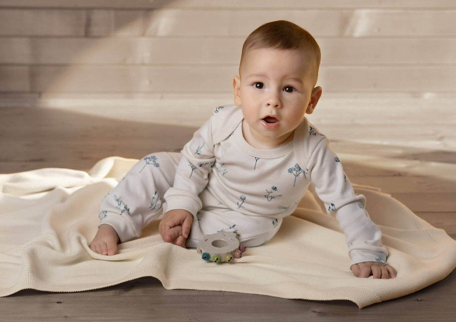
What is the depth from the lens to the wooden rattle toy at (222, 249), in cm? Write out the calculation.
Edges: (196, 246), (240, 246)
Physical size parallel to the image plane ≈ 6.6 cm
Size in pixels = 240 - 196 = 44 px
Focal length ≈ 1110 px
Depth = focal length × physical size / size in pixels = 1110 × 6.6 / 44 = 166.5 cm
